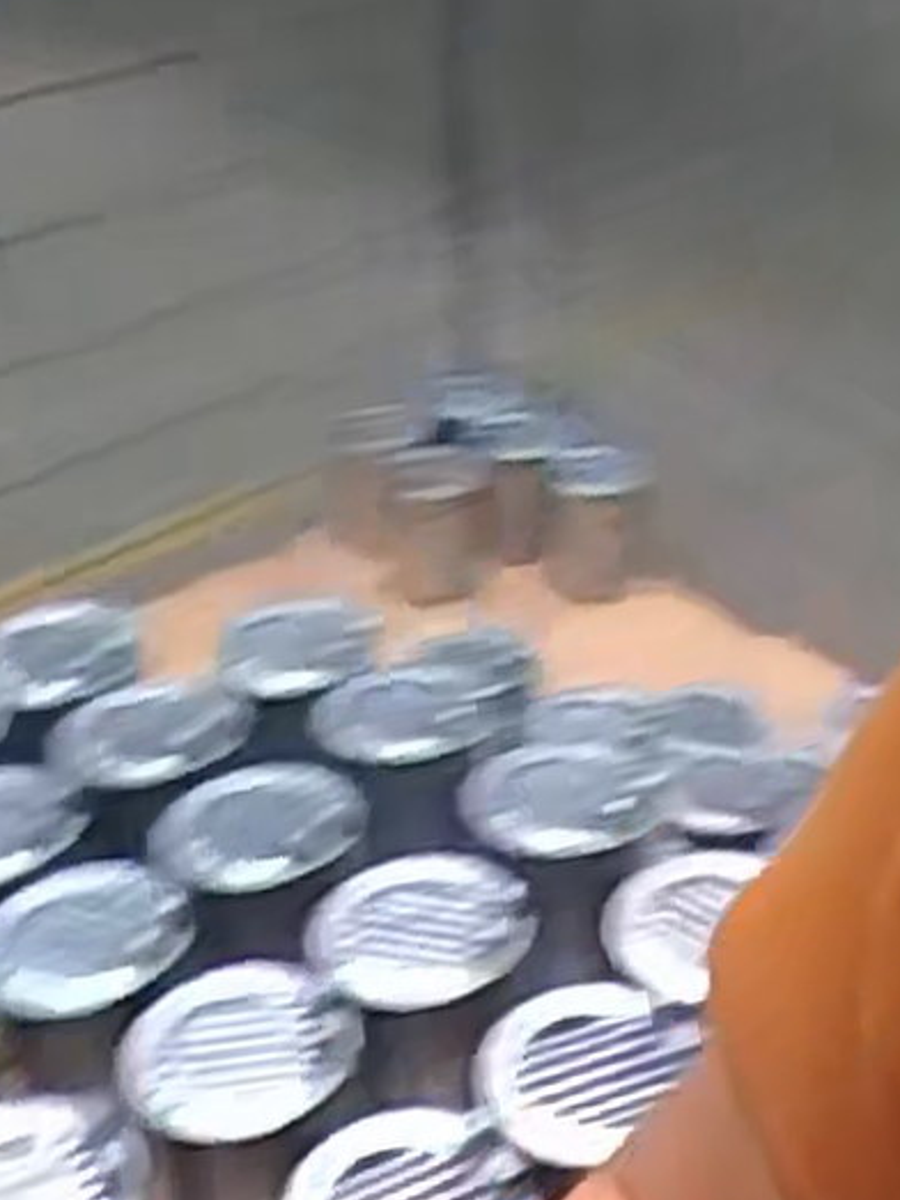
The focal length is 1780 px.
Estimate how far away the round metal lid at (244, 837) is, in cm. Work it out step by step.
Edges: (149, 856), (366, 801)
True span: about 10.4 cm
Span in pixels = sqrt((366 - 149)^2 + (856 - 801)^2) = 224 px
Distance from the camera = focal length * true span / span in pixels = 1780 * 10.4 / 224 = 82.6 cm
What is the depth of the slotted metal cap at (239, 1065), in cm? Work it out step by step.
Edges: (118, 1050), (362, 1050)
True span: about 9.8 cm
Span in pixels = 362 - 118 = 244 px
Distance from the camera = focal length * true span / span in pixels = 1780 * 9.8 / 244 = 71.5 cm
